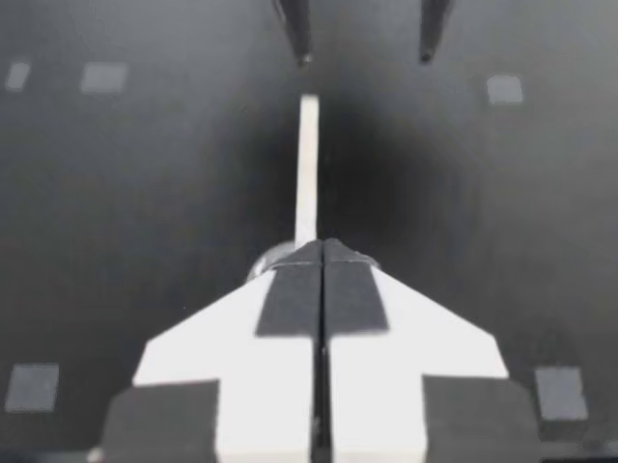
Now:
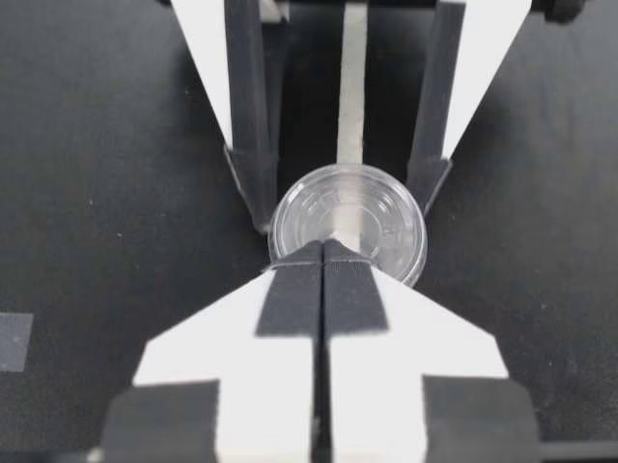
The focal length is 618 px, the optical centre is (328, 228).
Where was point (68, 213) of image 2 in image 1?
[86, 289]
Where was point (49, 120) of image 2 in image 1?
[71, 216]
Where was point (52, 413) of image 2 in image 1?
[76, 445]
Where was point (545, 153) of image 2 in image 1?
[456, 231]
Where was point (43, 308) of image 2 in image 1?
[68, 364]
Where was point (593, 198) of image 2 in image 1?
[493, 264]
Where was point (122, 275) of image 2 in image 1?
[129, 336]
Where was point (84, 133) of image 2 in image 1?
[98, 226]
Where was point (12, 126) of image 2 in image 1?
[41, 223]
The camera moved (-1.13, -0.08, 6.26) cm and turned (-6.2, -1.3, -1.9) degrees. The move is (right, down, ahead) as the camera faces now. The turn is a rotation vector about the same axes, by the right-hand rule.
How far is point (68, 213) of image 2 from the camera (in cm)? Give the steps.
Match in image 1: (86, 289)
Lens distortion: small
Without the rotation = (86, 289) rotated by (6.2, 1.3, 1.9) degrees = (102, 214)
Disparity in x = 102 - 68 = 34 px
Pixels from centre = 102 - 328 = -226 px
Depth = (focal length * move right - pixels from centre * move ahead) / disparity = (618 * (-1.13) - (-226) * 6.26) / 34 = (-698.34 - (-1414.76)) / 34 = 716.42 / 34 = 21.1 cm
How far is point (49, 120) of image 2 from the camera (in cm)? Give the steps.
Match in image 1: (71, 216)
Lens distortion: small
Without the rotation = (71, 216) rotated by (6.2, 1.3, 1.9) degrees = (87, 141)
Disparity in x = 87 - 49 = 38 px
Pixels from centre = 87 - 328 = -241 px
Depth = (focal length * move right - pixels from centre * move ahead) / disparity = (618 * (-1.13) - (-241) * 6.26) / 38 = (-698.34 - (-1508.66)) / 38 = 810.32 / 38 = 21.3 cm
